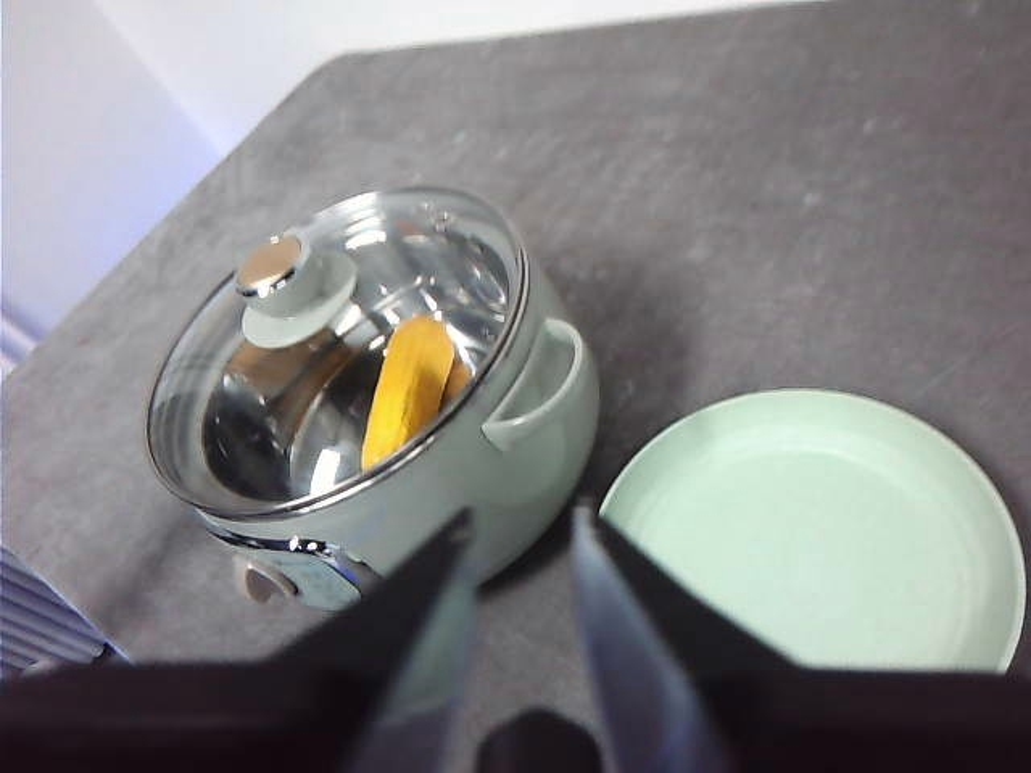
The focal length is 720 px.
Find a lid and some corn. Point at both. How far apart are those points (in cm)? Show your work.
Lid: pixel (266, 382), depth ≈ 49.4 cm
Corn: pixel (421, 353), depth ≈ 47.0 cm
Gap in the image plane ≈ 11.0 cm
Depth gap = 49.4 − 47.0 = 2.4 cm
Straight-line distance = √(gap in the image plane² + depth gap²) = √(11.0² + 2.4²) = 11.3 cm
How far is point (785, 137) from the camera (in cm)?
57.9
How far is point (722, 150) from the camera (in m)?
0.604
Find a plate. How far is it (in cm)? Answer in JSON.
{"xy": [817, 514], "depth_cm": 38.0}
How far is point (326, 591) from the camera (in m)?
0.392
